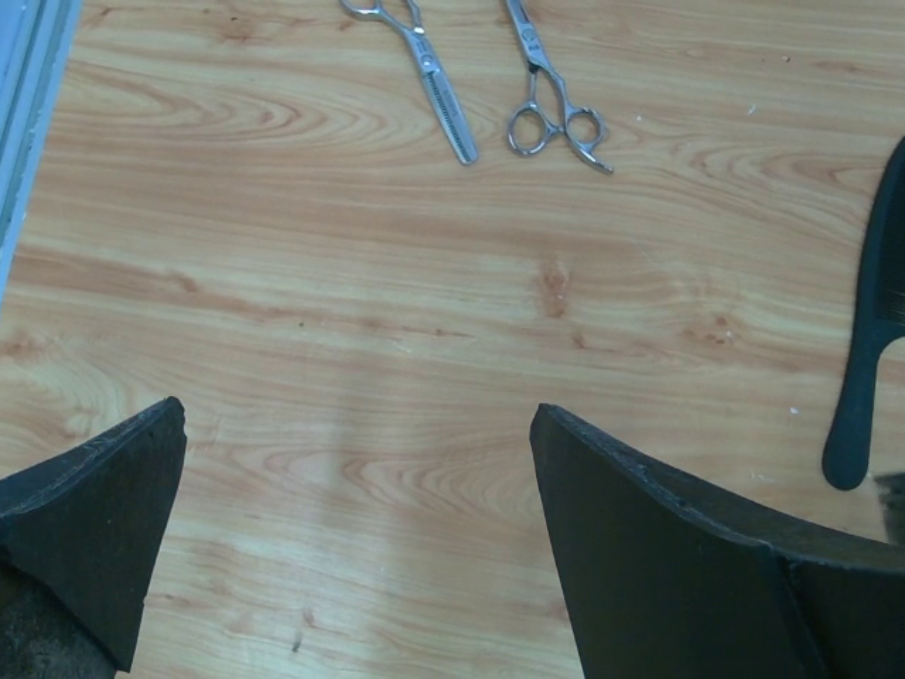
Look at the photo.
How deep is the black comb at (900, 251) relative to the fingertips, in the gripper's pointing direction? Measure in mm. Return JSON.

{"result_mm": 168}

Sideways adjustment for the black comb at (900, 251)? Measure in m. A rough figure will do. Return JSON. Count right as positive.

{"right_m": 0.29}

